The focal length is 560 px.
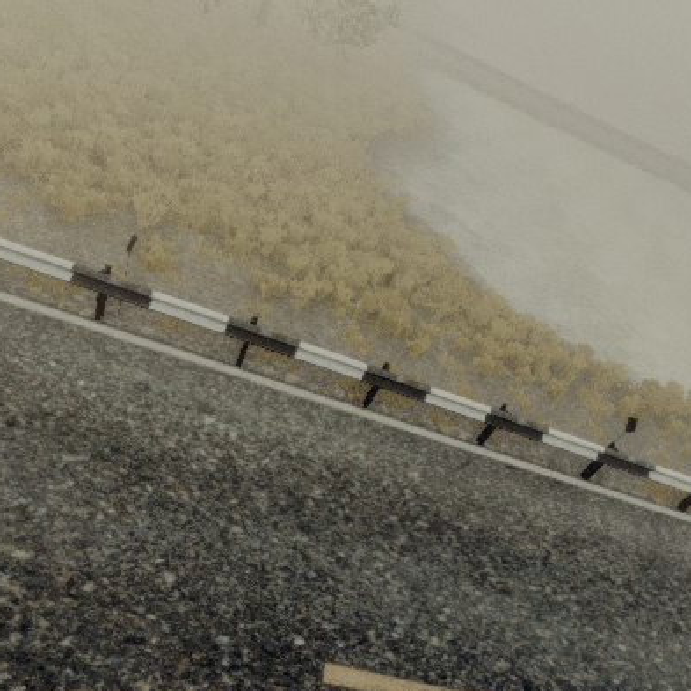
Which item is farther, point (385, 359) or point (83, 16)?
point (83, 16)

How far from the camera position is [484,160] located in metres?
22.4

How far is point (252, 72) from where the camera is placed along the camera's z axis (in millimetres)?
18403

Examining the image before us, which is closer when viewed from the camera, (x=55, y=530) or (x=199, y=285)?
(x=55, y=530)

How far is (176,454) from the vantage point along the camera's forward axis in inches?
271

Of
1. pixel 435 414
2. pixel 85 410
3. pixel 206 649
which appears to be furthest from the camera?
pixel 435 414

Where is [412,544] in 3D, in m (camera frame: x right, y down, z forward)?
(0.86, 2.42, 7.04)

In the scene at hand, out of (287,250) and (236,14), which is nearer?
(287,250)

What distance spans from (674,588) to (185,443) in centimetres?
715

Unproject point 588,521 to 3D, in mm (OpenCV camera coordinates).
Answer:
(3737, 2660, 8435)

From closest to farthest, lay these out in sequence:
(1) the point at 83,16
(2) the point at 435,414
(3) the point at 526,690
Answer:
1. (3) the point at 526,690
2. (2) the point at 435,414
3. (1) the point at 83,16

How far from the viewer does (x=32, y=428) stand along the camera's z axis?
6.54m

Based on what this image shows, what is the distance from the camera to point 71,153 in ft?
36.7

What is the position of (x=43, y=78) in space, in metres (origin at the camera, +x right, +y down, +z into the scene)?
(-6.52, -5.89, 12.68)

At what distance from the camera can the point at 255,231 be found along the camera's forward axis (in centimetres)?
1191

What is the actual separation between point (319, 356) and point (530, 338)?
659cm

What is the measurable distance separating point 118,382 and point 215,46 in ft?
48.4

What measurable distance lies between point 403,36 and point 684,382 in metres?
28.0

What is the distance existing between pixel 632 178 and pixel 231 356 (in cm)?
3369

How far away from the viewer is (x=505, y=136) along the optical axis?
1079 inches

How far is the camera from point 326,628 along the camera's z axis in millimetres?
5953
